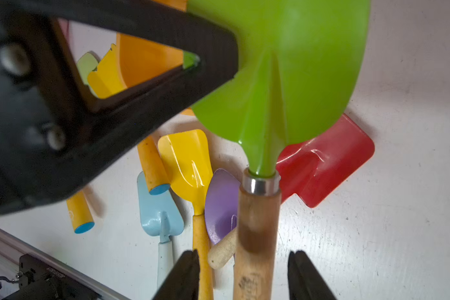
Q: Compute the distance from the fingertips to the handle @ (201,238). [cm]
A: 19.8 cm.
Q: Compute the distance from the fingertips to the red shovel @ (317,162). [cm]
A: 15.3 cm.
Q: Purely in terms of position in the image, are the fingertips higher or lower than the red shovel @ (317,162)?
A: Lower.
